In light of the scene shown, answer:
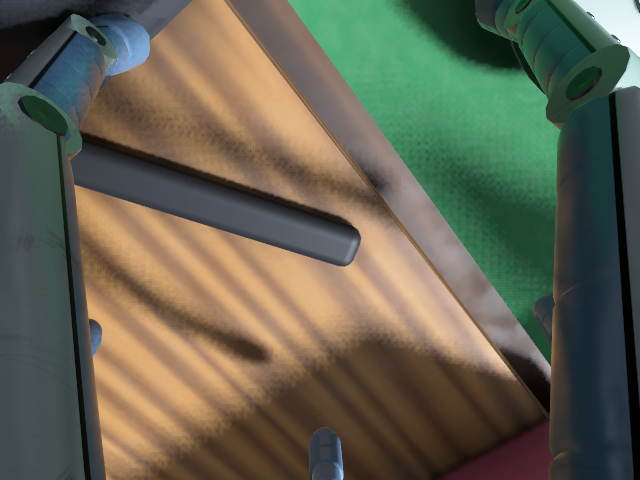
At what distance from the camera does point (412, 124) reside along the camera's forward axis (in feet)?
3.111

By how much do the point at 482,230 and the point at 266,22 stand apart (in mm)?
945

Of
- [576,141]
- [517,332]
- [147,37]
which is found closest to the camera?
[576,141]

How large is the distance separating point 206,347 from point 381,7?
80.6 centimetres

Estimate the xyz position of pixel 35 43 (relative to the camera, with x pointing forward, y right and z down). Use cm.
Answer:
(10.7, -6.8, -4.7)

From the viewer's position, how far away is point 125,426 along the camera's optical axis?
0.880 feet

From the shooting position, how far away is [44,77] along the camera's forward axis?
0.078 metres

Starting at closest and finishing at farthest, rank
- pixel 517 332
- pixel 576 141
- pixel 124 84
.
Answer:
pixel 576 141 < pixel 124 84 < pixel 517 332

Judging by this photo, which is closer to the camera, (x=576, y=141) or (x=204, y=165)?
(x=576, y=141)

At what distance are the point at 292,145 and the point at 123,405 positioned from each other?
0.596ft

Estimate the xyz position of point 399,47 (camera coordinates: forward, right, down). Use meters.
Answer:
(0.885, 0.156, -0.377)

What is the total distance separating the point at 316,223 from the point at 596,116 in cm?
14.8

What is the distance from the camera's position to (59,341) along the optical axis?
0.047m

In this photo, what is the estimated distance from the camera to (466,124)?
952 millimetres

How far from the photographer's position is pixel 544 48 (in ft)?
0.278

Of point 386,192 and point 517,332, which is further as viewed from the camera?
point 517,332

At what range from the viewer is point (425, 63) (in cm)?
89.9

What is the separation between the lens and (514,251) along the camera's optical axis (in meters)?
1.083

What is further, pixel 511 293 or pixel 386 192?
pixel 511 293

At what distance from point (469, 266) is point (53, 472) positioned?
9.90 inches

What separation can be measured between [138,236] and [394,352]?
0.486 ft

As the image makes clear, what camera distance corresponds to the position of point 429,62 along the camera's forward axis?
0.898 meters

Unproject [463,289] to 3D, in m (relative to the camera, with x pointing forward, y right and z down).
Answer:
(0.271, 0.086, 0.030)
